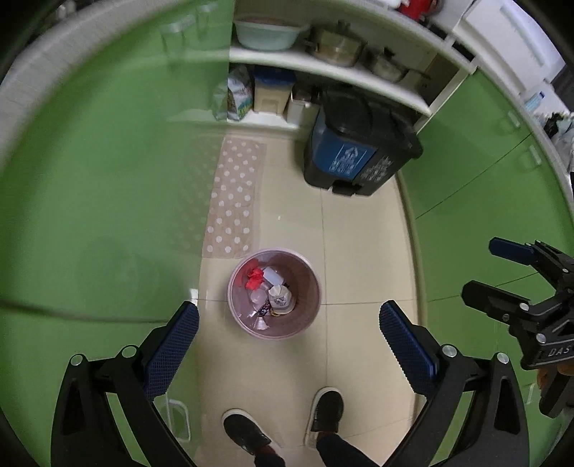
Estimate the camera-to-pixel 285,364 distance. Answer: 27.2 inches
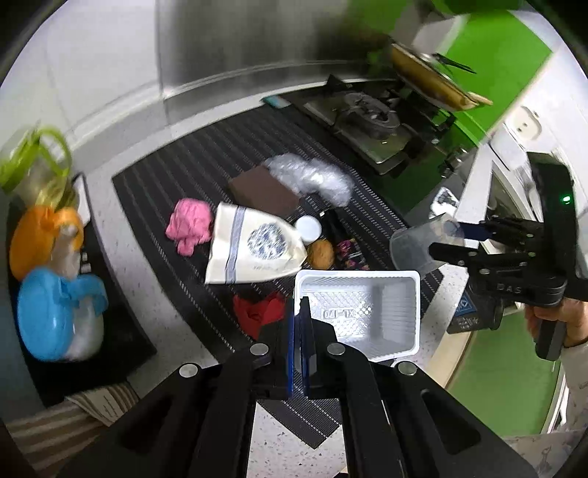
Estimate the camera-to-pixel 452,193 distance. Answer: 15.2 inches
